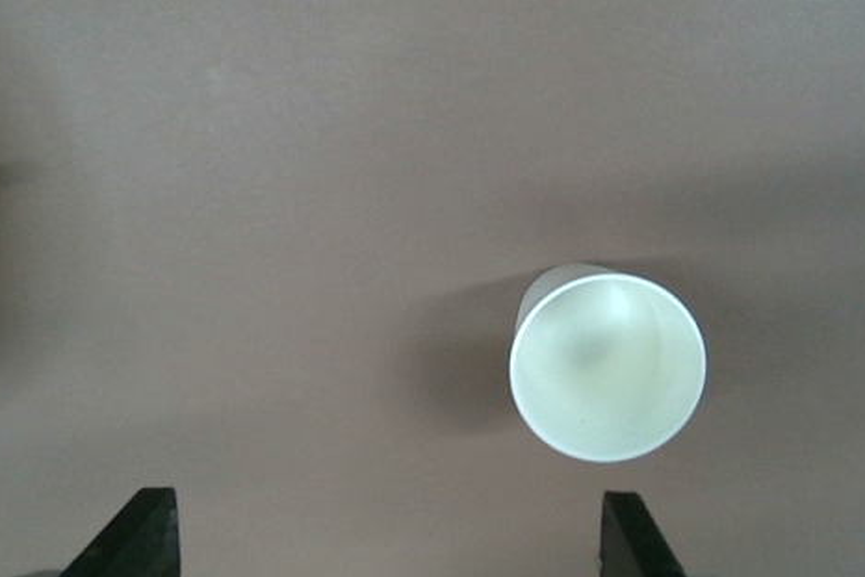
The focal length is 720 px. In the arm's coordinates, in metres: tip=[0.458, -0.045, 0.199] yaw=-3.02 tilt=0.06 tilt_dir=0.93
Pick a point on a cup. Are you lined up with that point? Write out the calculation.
Cup: at (607, 351)
Spot straight below the gripper: (431, 327)
Error right in the picture ≈ 0.090 m
Error up in the picture ≈ -0.014 m
Picture right, in the arm's axes = (cos(yaw), sin(yaw)) = (cos(-3.02), sin(-3.02)) = (-0.993, -0.121)
Picture up, in the arm's axes = (-sin(yaw), cos(yaw)) = (0.121, -0.993)
Move = error right × picture right + error up × picture up = 0.090 × (-0.993, -0.121) + (-0.014) × (0.121, -0.993) = (-0.091, 0.003) m
New position = tip + move = (0.458, -0.045) + (-0.091, 0.003) = (0.367, -0.042) m
Distance to move = √((-0.091)² + 0.003²) = 0.091 m
Lined up (within 0.02 m)? 0.091 ≥ 0.02, so no
